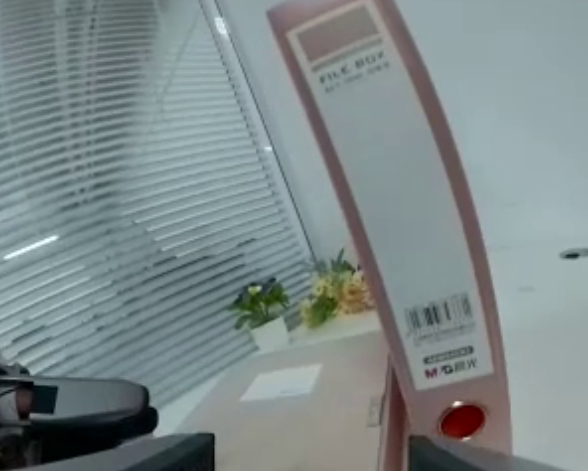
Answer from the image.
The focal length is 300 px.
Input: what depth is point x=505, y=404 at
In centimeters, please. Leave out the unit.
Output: 12.6
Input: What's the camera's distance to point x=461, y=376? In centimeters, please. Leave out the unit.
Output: 13.1
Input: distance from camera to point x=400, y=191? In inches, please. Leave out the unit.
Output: 5.1
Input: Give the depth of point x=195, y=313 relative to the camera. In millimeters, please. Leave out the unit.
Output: 595
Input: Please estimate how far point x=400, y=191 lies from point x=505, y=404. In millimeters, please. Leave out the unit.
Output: 130
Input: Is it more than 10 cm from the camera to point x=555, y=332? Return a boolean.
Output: true
